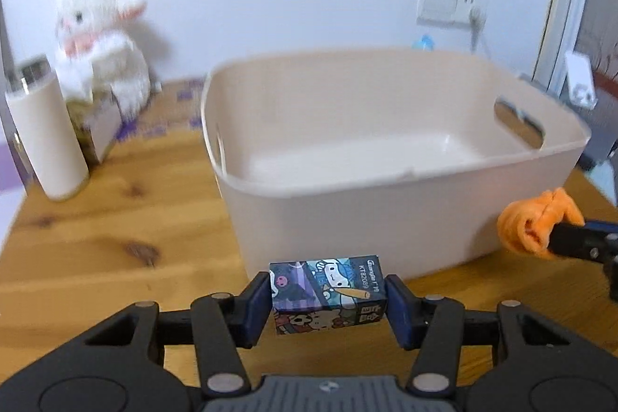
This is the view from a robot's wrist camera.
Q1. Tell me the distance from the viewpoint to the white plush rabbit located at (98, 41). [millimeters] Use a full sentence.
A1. The white plush rabbit located at (98, 41) appears at a camera distance of 371 mm.

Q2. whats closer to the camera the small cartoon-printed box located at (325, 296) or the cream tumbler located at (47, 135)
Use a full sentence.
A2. Between the cream tumbler located at (47, 135) and the small cartoon-printed box located at (325, 296), the nearer to the camera turns out to be the small cartoon-printed box.

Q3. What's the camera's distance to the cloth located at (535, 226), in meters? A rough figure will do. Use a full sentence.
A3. From where the picture was taken, the cloth located at (535, 226) is about 0.16 m away.

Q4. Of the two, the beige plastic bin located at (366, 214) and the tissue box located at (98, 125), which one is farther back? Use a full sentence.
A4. Between the beige plastic bin located at (366, 214) and the tissue box located at (98, 125), the greater distance from the camera belongs to the tissue box.

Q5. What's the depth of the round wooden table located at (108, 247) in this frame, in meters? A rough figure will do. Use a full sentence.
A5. The distance between the lens and the round wooden table located at (108, 247) is 0.27 m.

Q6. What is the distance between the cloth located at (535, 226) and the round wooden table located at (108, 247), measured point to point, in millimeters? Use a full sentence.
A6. The distance separating the cloth located at (535, 226) and the round wooden table located at (108, 247) is roughly 332 mm.

